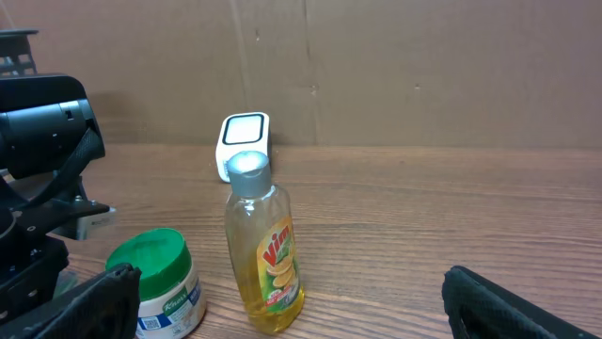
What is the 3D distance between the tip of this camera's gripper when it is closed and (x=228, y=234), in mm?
151

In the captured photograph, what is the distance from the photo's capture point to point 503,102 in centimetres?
51.3

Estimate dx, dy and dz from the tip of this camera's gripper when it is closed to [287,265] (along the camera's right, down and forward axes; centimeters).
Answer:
(-0.9, 4.4, 15.4)

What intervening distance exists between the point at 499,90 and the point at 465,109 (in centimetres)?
5.8

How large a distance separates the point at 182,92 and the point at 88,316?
2.229ft

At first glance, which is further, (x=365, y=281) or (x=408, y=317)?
(x=365, y=281)

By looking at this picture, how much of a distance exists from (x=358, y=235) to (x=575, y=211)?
27.1cm

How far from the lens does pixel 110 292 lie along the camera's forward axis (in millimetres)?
79

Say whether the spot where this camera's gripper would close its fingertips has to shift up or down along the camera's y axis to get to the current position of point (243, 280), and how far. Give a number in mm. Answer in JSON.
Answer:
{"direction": "down", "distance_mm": 56}

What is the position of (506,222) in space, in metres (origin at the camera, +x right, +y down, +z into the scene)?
(0.254, 0.066, 0.369)

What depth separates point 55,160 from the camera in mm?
213

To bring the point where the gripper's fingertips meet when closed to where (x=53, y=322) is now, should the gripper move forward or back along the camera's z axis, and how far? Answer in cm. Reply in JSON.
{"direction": "back", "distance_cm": 3.4}

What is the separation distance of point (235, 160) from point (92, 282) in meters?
0.15

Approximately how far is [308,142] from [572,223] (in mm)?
441

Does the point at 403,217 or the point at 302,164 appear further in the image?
the point at 302,164

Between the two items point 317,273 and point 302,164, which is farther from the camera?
point 302,164

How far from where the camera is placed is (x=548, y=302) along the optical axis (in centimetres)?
27.0

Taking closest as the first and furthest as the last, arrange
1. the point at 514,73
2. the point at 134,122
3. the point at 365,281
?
1. the point at 365,281
2. the point at 514,73
3. the point at 134,122

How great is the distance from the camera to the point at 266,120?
0.56m

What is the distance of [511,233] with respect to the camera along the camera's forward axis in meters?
0.35

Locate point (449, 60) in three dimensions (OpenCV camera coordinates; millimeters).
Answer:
(253, -180, 508)

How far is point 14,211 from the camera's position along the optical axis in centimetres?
20.7

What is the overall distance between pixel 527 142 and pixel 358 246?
0.40 metres

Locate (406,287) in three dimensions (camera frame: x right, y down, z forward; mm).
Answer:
(108, 118, 302)

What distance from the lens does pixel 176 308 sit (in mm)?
255

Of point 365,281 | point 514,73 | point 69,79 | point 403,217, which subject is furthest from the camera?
point 514,73

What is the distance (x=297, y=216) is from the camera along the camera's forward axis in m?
0.43
